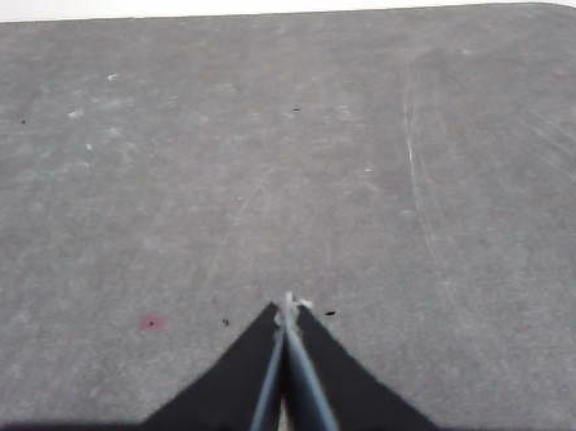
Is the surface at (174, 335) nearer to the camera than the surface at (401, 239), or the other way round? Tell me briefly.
It looks like the surface at (174, 335) is nearer.
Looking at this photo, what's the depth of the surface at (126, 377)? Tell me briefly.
26.6cm or so.
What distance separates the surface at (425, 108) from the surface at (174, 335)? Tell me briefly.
It's about 30.9cm.
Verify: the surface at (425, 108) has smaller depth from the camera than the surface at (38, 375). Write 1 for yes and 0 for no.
0
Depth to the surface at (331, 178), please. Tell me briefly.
40.4cm from the camera.
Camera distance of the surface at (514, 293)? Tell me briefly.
Approximately 30.7cm.
